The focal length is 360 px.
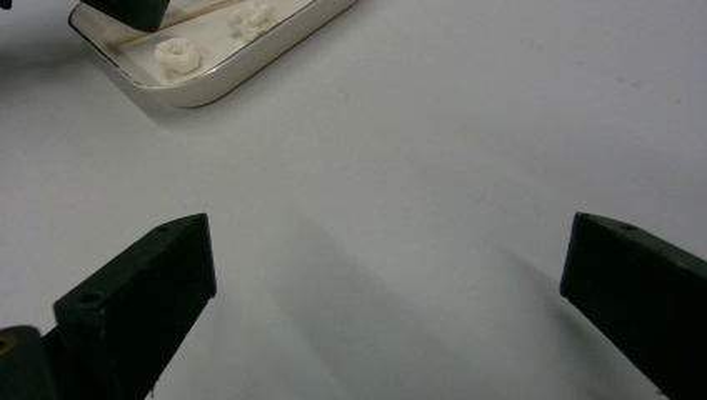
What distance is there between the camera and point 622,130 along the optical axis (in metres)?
0.131

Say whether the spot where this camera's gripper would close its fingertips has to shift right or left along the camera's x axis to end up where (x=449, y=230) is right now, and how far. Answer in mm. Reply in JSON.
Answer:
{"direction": "right", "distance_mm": 23}

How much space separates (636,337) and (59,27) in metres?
0.361

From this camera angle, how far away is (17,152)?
0.604ft

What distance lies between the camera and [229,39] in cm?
20.6

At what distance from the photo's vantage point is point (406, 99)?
0.159 m

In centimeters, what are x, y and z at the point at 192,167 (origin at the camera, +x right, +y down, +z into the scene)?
(-6.9, -1.4, 15.6)

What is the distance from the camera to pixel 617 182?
0.393 ft

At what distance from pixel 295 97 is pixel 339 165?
50 mm

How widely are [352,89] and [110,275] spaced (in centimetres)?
13.2

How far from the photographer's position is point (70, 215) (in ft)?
0.500

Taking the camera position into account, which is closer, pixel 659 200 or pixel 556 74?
pixel 659 200

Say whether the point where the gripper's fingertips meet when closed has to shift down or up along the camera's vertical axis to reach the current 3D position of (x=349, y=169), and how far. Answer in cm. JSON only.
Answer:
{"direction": "up", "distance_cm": 1.8}

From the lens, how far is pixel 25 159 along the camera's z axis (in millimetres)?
180

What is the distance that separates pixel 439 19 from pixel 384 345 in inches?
6.50

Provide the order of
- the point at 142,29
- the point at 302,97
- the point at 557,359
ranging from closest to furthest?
the point at 557,359 → the point at 302,97 → the point at 142,29

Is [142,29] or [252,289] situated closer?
[252,289]

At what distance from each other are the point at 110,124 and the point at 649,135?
0.237 metres

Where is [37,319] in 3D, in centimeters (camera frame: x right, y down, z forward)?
(-10.8, 4.1, 12.3)

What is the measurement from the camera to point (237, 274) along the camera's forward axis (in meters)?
0.123

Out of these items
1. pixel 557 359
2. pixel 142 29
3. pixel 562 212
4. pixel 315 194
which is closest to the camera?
pixel 557 359

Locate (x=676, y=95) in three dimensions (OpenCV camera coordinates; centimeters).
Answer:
(12.3, -3.9, 13.6)

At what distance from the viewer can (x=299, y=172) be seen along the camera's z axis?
0.145m

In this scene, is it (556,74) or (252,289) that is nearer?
(252,289)

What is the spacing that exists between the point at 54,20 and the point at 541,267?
0.356 meters

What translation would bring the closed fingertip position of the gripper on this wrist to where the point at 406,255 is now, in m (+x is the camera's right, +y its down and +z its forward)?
(0.008, 0.012, 0.005)

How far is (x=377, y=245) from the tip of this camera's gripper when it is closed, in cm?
1.2
